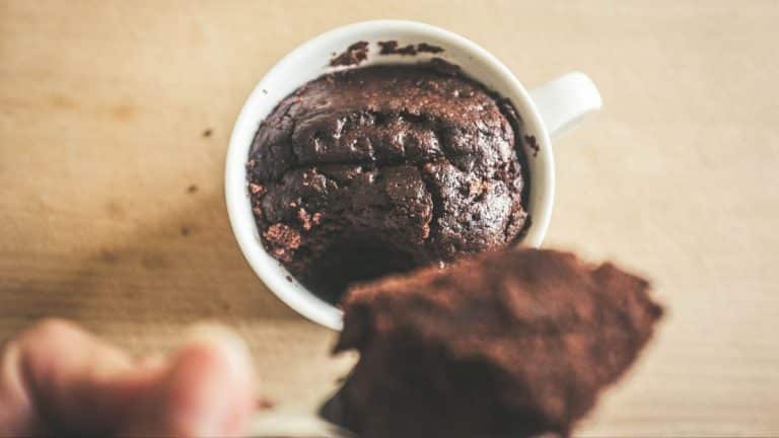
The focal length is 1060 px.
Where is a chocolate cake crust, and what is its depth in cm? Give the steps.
Pixel: (385, 173)
Opposite edges: (252, 200), (519, 147)
Size in the image = √((519 − 252)² + (200 − 147)²) = 272 px
Physical size ≈ 7.3 cm
Depth = focal length × physical size / size in the image = 1060 × 7.3 / 272 = 28.4 cm
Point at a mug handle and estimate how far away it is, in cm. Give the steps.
Pixel: (565, 101)
Opposite edges: (541, 115), (594, 85)
Size in the image = √((594 − 541)² + (115 − 85)²) = 61 px
Physical size ≈ 1.7 cm
Depth = focal length × physical size / size in the image = 1060 × 1.7 / 61 = 29.5 cm
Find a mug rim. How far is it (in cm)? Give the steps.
Pixel: (242, 151)
Opposite edges: (230, 221), (528, 93)
Size in the image = √((528 − 230)² + (221 − 93)²) = 324 px
Physical size ≈ 8.8 cm
Depth = focal length × physical size / size in the image = 1060 × 8.8 / 324 = 28.8 cm
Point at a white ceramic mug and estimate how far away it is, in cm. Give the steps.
Pixel: (456, 51)
Opposite edges: (225, 181), (584, 75)
Size in the image = √((584 − 225)² + (181 − 75)²) = 374 px
Physical size ≈ 10.2 cm
Depth = focal length × physical size / size in the image = 1060 × 10.2 / 374 = 28.9 cm
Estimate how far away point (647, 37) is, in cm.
34.1
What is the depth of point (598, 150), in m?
0.336
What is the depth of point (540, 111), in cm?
29.5
